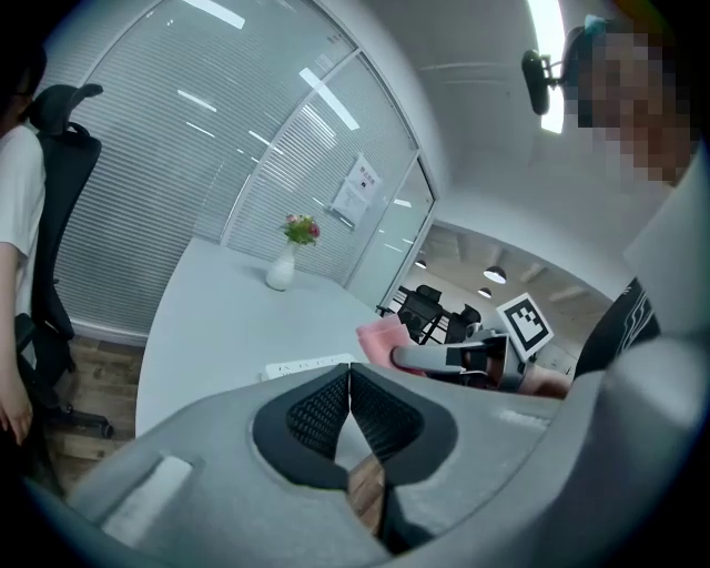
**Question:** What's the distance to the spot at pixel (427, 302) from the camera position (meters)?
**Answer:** 2.035 meters

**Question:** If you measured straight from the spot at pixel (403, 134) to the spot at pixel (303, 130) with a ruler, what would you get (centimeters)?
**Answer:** 109.9 centimeters

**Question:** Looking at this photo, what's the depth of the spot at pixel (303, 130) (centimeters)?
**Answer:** 77.0 centimeters

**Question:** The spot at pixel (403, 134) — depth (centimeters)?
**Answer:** 130.3 centimeters

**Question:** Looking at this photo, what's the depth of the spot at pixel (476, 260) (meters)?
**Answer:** 4.559 meters

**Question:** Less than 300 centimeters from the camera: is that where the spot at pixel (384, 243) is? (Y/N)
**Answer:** Y

